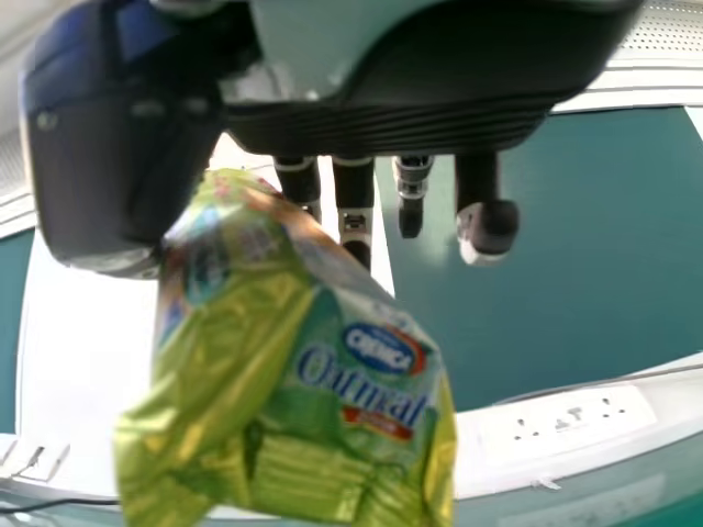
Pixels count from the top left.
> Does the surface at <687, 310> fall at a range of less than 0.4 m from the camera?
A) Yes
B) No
B
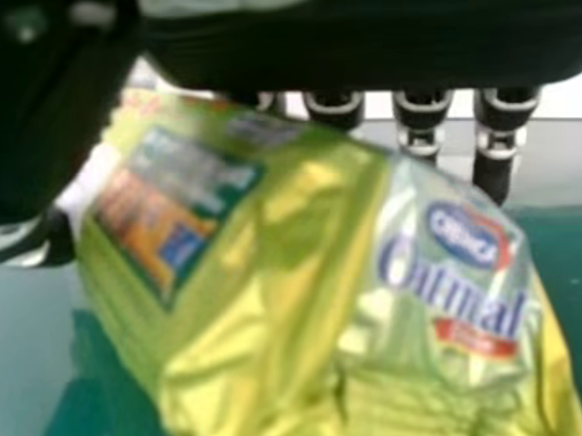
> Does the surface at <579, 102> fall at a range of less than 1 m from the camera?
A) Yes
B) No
A
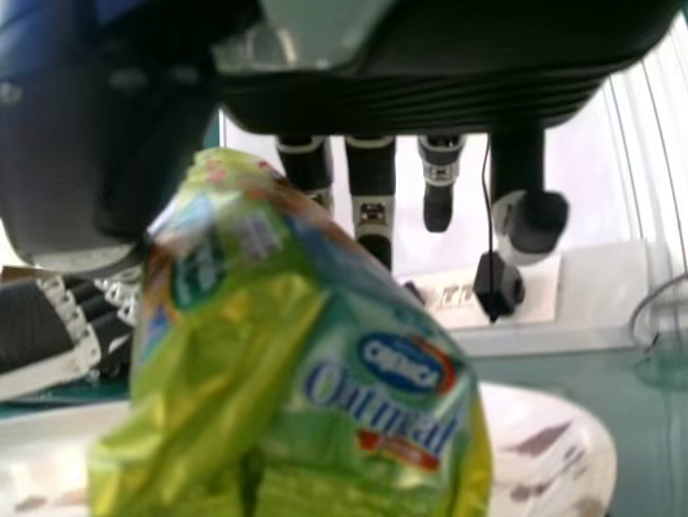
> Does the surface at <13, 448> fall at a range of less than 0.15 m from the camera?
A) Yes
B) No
B
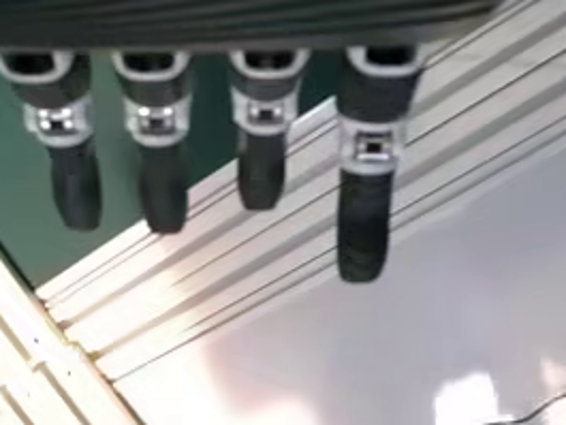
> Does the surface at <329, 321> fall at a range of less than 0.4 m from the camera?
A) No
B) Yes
A
